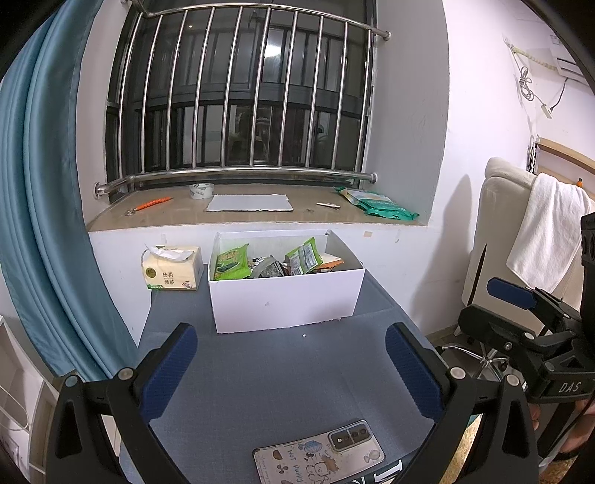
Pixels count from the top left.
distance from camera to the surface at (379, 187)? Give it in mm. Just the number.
1042

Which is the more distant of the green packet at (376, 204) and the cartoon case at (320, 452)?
green packet

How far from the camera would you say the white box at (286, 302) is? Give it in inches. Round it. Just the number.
16

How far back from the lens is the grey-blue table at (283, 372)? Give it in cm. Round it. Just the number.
34

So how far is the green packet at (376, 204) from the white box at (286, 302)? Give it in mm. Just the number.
567

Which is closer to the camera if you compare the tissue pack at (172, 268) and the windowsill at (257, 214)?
tissue pack

